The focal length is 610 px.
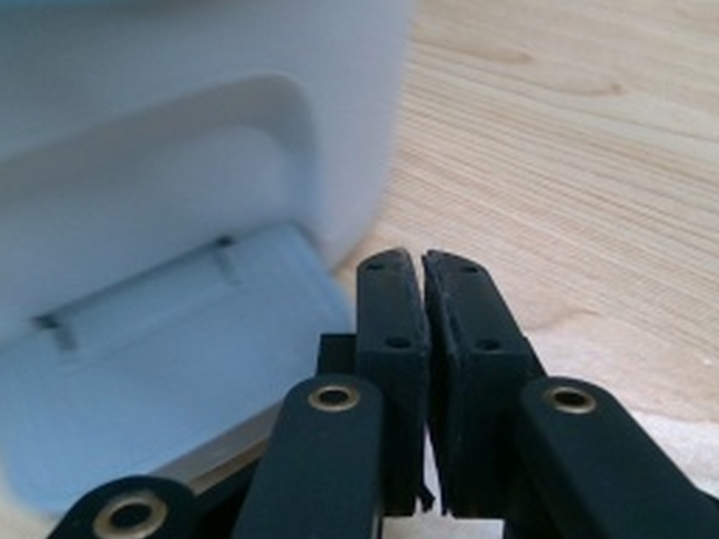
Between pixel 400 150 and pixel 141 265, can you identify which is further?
pixel 400 150

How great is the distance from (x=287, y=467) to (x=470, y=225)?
12.2cm

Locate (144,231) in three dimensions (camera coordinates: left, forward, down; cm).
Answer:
(4.4, 12.6, -0.8)

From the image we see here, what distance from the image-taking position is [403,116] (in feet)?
0.653

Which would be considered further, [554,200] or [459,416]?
[554,200]

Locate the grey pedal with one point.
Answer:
(158, 369)

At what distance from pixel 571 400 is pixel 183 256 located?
0.277 feet

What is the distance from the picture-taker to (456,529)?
124mm

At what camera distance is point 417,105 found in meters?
0.203

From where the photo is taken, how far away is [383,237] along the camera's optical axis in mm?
169

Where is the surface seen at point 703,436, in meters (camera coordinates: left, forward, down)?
(-0.078, 0.136, 0.038)

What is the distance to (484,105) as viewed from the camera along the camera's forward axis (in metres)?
0.204

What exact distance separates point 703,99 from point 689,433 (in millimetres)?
128

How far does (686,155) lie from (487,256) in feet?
0.263

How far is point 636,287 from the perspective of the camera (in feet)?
0.527

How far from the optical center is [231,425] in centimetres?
10.3

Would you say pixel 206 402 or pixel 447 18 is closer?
pixel 206 402

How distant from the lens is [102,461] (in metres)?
0.099
